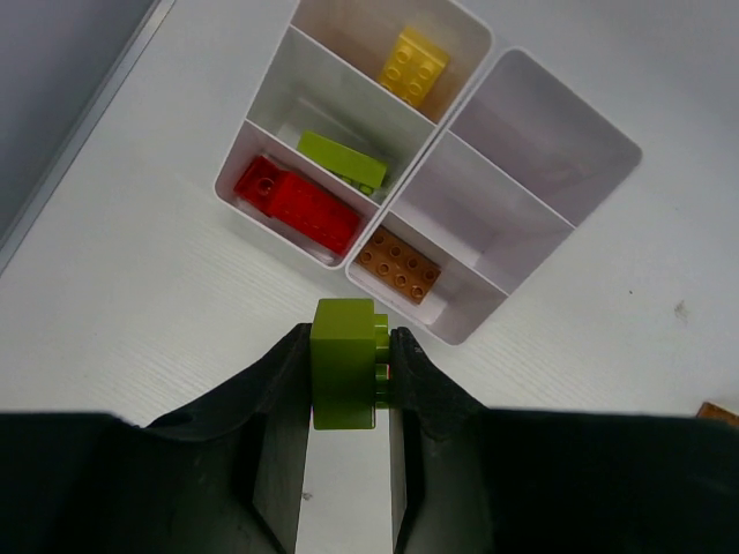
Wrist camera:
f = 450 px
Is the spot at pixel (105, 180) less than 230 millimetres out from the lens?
Nope.

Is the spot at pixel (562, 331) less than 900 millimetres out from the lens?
Yep.

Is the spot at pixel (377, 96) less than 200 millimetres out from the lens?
Nope.

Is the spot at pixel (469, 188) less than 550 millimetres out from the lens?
Yep.

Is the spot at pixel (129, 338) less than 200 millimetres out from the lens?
Nope.

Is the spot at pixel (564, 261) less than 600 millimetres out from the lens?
Yep.

